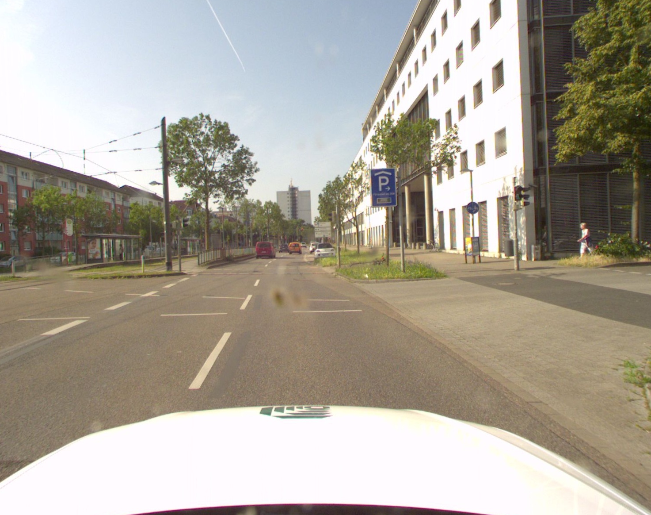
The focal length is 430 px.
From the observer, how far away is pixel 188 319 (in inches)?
356

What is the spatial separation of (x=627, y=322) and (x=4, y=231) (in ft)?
229

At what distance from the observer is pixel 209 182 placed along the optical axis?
36.3 m

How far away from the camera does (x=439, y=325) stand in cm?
811

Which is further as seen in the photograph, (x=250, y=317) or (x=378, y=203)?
(x=378, y=203)

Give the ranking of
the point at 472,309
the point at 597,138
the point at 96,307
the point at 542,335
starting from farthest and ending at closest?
the point at 597,138 → the point at 96,307 → the point at 472,309 → the point at 542,335

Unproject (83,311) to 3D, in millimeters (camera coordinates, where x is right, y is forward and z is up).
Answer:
(-5895, 9963, -1295)

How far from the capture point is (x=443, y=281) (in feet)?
50.2

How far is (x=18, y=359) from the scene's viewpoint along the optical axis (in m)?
5.66

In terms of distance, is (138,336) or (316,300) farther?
(316,300)

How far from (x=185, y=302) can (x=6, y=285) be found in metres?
11.7

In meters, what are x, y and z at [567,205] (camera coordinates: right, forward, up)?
(11.17, 21.07, 2.42)

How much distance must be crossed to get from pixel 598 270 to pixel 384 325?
1095cm

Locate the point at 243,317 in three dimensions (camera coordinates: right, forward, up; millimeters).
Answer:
(-1793, 9137, -1263)

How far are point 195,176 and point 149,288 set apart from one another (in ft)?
75.0

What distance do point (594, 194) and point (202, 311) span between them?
19.4m

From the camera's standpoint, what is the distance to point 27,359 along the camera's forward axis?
5.73 metres

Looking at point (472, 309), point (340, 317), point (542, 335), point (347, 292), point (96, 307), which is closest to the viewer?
point (542, 335)

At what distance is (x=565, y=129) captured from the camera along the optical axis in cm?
1632

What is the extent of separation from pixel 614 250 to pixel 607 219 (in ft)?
14.5

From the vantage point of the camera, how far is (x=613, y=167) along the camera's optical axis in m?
21.0

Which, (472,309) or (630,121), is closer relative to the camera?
(472,309)

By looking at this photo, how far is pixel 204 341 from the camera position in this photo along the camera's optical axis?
6.87 meters
